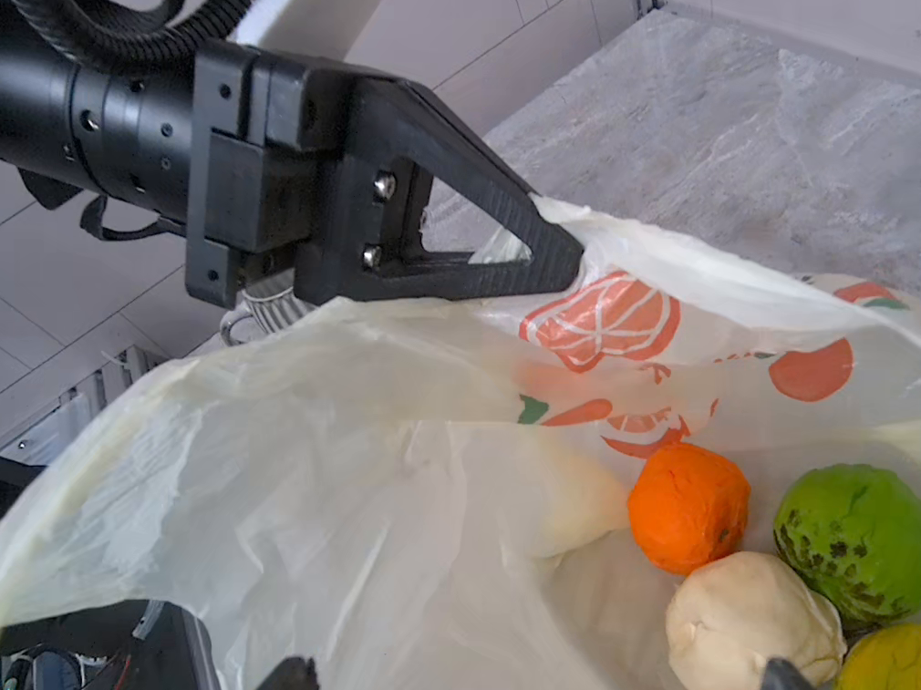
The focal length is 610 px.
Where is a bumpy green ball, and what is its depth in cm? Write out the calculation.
Pixel: (857, 544)
Endpoints: (812, 587), (913, 493)
Apparent size = sqrt((913 - 812)^2 + (587 - 493)^2) = 138 px
Actual size: about 6.3 cm
Distance = focal length * actual size / apparent size = 610 * 6.3 / 138 = 27.8 cm
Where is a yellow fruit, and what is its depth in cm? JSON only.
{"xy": [900, 681], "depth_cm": 25.6}
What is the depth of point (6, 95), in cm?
18.6
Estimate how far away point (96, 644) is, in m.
0.43
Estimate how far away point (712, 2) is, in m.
0.71
